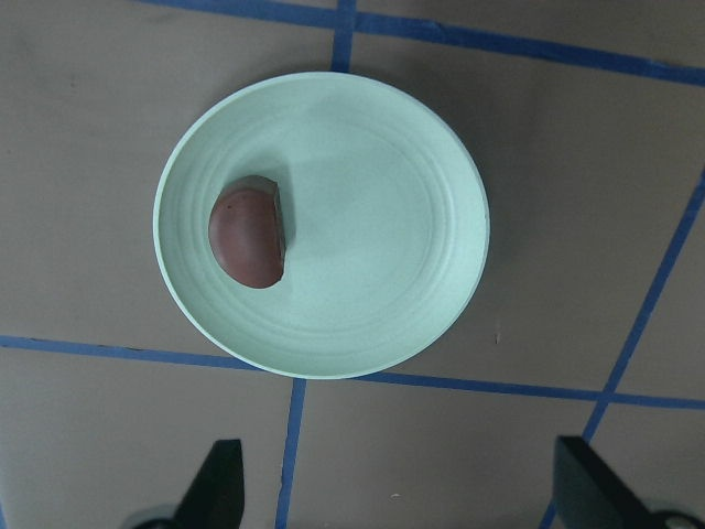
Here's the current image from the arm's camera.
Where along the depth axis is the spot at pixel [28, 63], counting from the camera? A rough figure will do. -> approx. 28 cm
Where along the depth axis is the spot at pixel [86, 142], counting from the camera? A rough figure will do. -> approx. 30 cm
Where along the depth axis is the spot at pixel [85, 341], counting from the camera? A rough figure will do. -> approx. 36 cm
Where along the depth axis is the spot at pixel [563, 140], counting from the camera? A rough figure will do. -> approx. 31 cm
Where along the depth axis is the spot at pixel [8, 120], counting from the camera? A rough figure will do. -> approx. 29 cm
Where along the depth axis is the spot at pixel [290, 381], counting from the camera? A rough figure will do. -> approx. 38 cm
